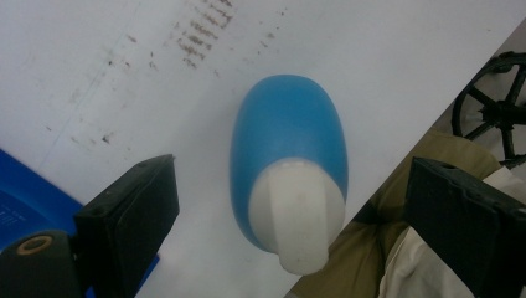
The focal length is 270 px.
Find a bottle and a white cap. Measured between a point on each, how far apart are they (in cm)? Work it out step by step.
Bottle: at (289, 170), depth: about 9.3 cm
White cap: at (297, 209), depth: about 8.4 cm
Offset in the image plane: about 1.1 cm
Depth offset = 9.3 - 8.4 = 0.9 cm
Total distance = sqrt(offset in the image plane^2 + depth offset^2) = sqrt(1.1^2 + 0.9^2) = 1.4 cm
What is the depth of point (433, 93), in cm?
26.9
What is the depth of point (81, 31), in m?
0.256
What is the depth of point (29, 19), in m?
0.253
